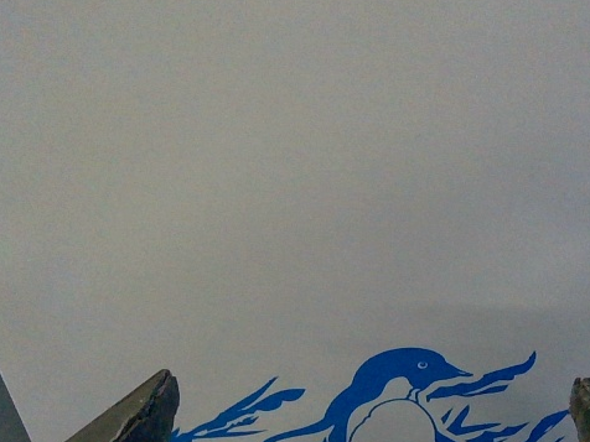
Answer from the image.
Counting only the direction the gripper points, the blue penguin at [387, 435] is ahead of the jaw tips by 0.089 m.
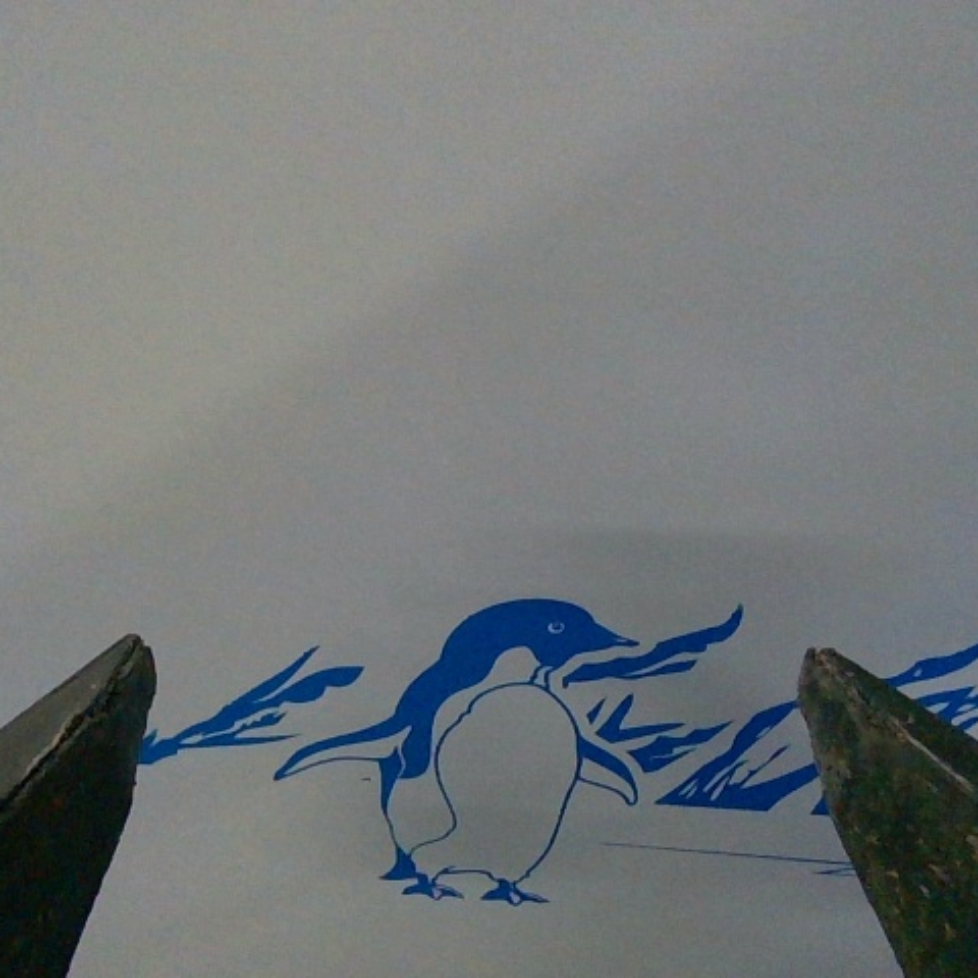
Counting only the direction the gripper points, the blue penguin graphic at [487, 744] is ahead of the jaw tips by 0.092 m.
